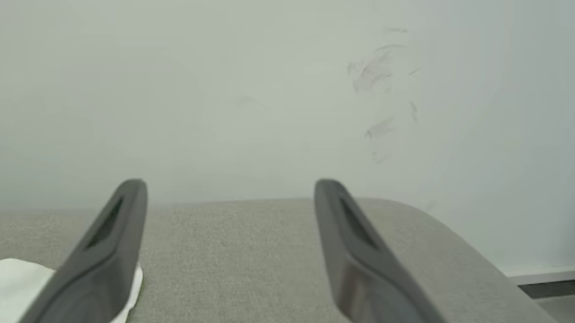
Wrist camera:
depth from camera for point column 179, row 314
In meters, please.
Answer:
0.282 meters
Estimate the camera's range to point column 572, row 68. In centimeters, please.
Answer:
71.9 centimeters
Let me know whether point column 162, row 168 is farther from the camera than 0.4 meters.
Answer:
Yep
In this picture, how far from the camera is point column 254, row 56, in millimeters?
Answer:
571 millimeters
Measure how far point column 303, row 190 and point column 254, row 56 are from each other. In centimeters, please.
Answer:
22.0 centimeters
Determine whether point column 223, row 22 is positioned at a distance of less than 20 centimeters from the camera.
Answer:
Nope
